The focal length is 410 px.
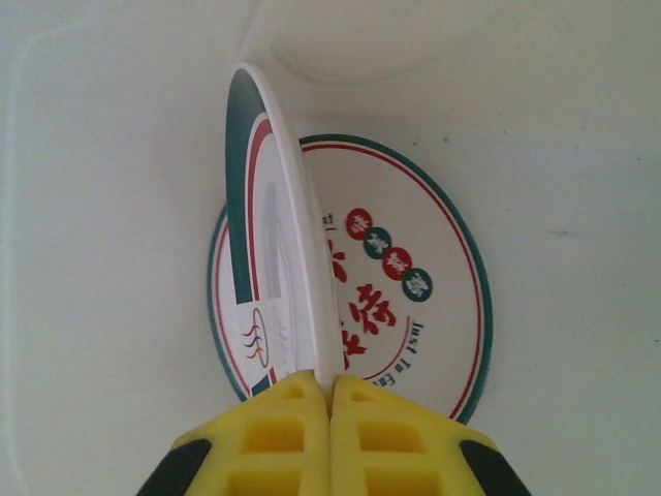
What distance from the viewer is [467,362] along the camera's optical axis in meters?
0.183

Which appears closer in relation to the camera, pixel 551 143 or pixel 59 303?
pixel 551 143

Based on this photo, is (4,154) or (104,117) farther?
(104,117)

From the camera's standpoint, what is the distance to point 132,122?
207mm

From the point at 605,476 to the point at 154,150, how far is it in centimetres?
26.0

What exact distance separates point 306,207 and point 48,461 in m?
0.197

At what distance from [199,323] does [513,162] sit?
0.196 meters

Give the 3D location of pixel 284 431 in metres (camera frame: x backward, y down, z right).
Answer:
(-0.071, 0.033, -0.009)

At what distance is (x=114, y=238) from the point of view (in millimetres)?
215

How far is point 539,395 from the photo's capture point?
0.172 metres

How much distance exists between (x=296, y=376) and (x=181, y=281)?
17.8 centimetres

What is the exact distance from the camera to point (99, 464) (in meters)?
0.197

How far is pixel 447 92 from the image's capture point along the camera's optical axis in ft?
0.627

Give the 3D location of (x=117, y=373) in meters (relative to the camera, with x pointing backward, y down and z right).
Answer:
(-0.220, 0.071, -0.120)

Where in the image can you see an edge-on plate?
(274, 226)

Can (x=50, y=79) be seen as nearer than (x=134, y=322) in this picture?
Yes

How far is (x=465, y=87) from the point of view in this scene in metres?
0.186

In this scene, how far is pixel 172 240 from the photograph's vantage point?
0.239 metres
